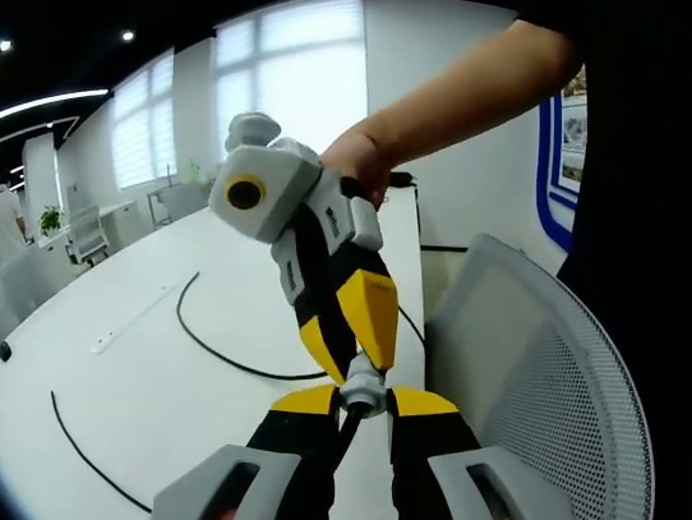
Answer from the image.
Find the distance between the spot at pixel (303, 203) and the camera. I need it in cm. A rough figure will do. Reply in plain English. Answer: From the lens, the spot at pixel (303, 203) is about 19 cm away.
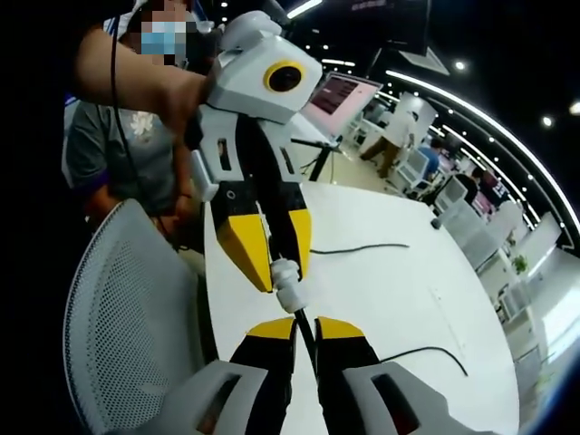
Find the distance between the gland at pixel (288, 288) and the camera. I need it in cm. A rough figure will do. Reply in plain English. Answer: From the lens, the gland at pixel (288, 288) is about 11 cm away.
